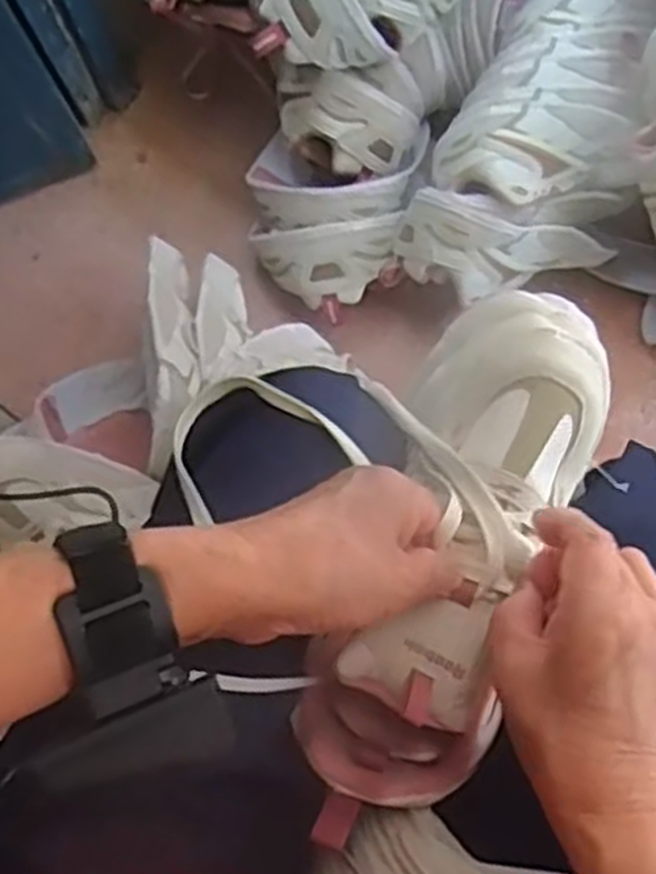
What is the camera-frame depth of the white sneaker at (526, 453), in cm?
44.9
